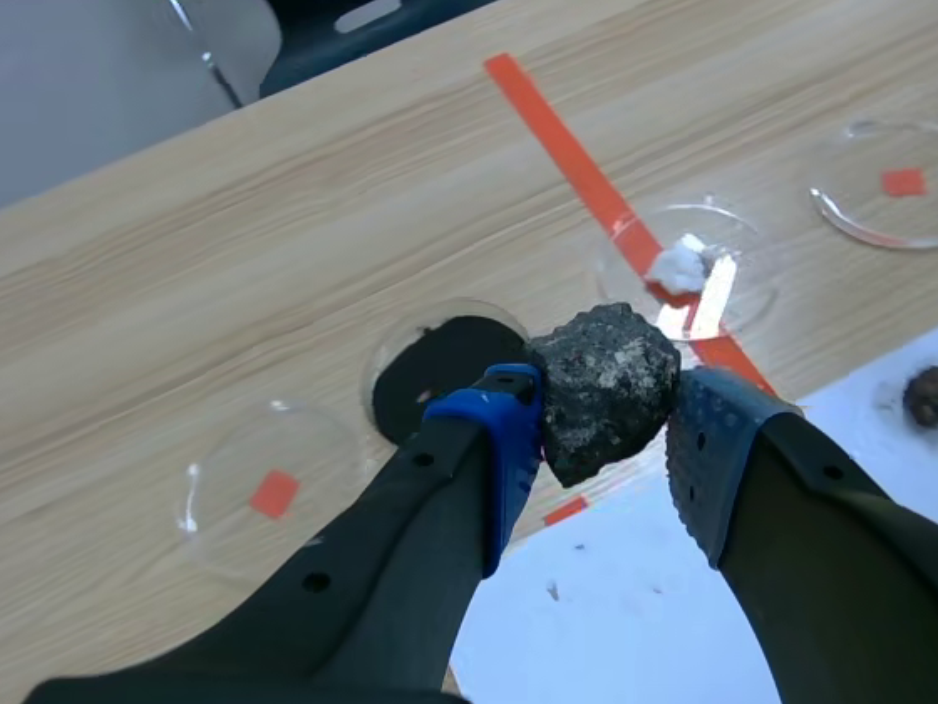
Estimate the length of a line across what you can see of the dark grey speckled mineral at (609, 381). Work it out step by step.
True size ≈ 3.0 cm
Endpoints: (543, 416), (675, 347)
Apparent size = √((675 - 543)² + (416 - 347)²) = 149 px
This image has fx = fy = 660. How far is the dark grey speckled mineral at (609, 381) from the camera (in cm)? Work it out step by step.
Depth = focal length · true size / apparent size = 660 · 3.0 / 149 = 13.3 cm
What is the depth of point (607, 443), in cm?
13.5
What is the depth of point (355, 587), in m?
0.075
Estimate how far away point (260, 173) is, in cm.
44.4
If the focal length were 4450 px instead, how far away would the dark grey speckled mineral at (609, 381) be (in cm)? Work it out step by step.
Depth = focal length · true size / apparent size = 4450 · 3.0 / 149 = 89.6 cm
